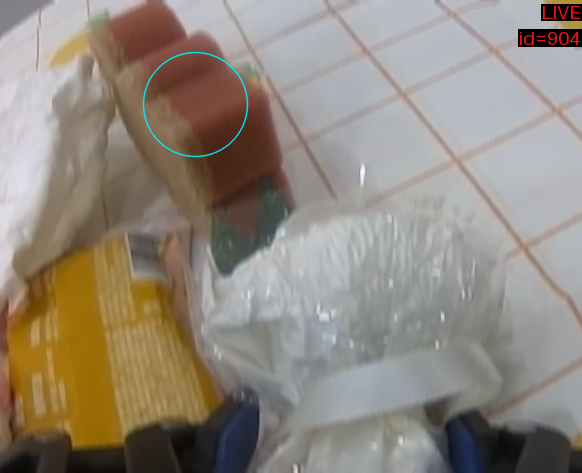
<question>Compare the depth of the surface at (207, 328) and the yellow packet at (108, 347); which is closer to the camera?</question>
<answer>surface at (207, 328)</answer>
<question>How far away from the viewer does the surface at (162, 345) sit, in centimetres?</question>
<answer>17.7</answer>
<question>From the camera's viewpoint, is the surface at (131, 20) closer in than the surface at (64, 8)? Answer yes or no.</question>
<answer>yes</answer>
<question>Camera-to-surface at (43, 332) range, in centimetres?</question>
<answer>18.4</answer>
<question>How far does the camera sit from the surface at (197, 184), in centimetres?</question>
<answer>18.5</answer>
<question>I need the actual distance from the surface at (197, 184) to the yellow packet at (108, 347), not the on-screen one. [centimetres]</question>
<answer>6.0</answer>
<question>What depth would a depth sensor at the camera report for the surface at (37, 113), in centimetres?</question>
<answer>24.0</answer>
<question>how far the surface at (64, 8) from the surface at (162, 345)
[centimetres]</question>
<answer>38.6</answer>
